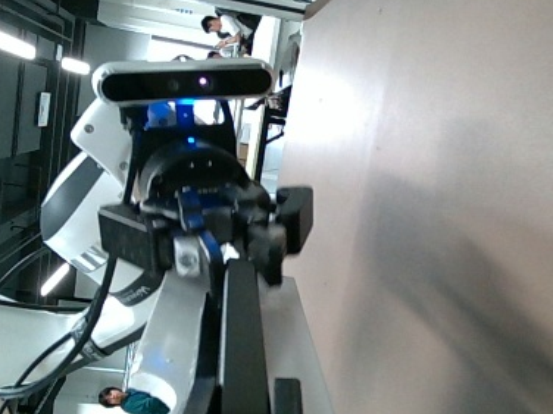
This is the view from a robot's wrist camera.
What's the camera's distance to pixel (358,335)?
About 58.1 centimetres
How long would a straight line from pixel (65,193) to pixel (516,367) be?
About 32.5 centimetres
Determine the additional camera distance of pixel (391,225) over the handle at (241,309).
About 34.4 centimetres
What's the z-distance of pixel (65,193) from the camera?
About 42.4 centimetres
